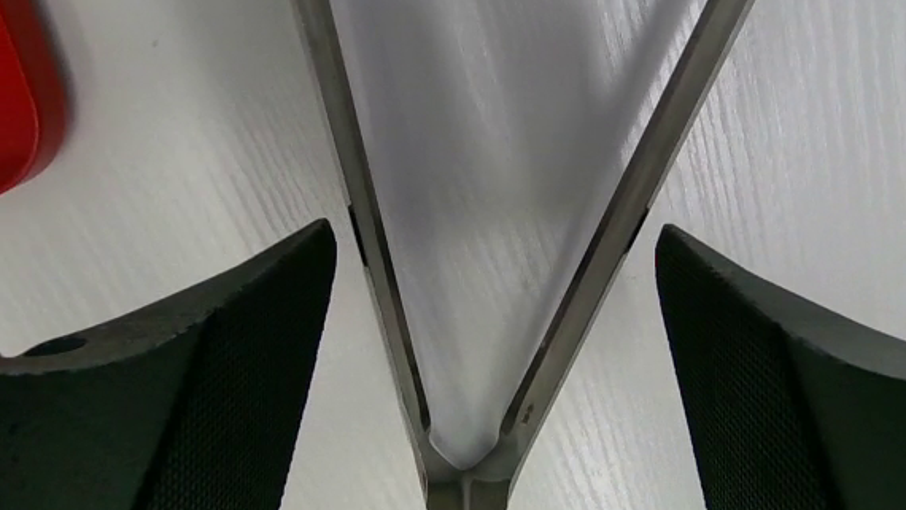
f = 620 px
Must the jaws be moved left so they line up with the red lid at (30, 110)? Yes
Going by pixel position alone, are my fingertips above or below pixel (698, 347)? Above.
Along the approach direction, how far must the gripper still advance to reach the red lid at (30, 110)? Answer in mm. 22 millimetres.
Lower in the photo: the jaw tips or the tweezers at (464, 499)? The tweezers at (464, 499).
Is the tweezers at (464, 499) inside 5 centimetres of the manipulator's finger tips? No
